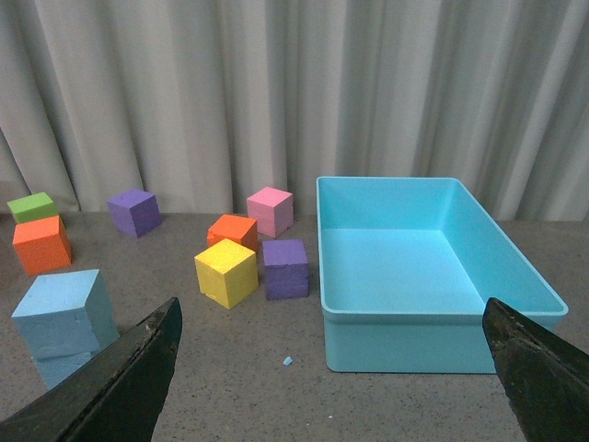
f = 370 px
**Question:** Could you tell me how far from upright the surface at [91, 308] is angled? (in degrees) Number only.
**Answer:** 1

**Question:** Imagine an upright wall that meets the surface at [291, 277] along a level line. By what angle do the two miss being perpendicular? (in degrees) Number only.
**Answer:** 89

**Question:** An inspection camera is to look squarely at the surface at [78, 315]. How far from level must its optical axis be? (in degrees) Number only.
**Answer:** 2

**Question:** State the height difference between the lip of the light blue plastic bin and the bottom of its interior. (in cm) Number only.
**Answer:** 9.6

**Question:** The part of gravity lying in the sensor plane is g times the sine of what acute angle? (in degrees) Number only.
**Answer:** 61

